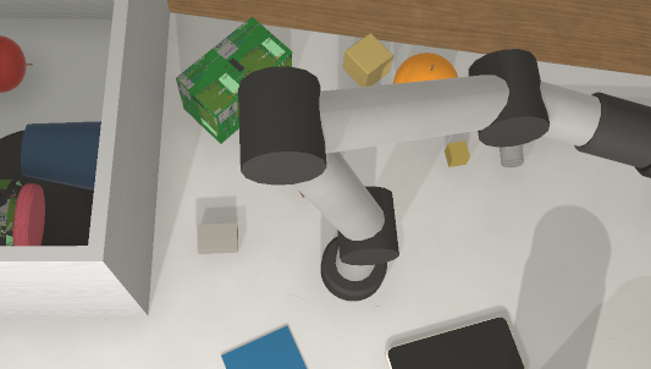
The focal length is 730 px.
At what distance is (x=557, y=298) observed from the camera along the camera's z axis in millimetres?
835

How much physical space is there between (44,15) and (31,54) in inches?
2.20

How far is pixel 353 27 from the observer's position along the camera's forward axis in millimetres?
1925

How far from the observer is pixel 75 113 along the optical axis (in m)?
0.886

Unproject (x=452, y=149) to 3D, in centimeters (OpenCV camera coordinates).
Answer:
(15.2, -4.2, 87.4)

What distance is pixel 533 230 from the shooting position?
0.865 metres

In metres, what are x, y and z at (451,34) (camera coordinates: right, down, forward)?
(0.334, -0.398, 1.933)

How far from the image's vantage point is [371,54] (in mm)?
894

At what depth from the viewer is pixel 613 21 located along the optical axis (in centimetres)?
197.8

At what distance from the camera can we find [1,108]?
2.898ft

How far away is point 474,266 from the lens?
84.4cm

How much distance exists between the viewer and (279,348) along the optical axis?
2.607ft

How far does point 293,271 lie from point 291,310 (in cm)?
4.5

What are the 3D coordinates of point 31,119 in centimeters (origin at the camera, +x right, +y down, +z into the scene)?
(-35.8, -8.0, 88.0)
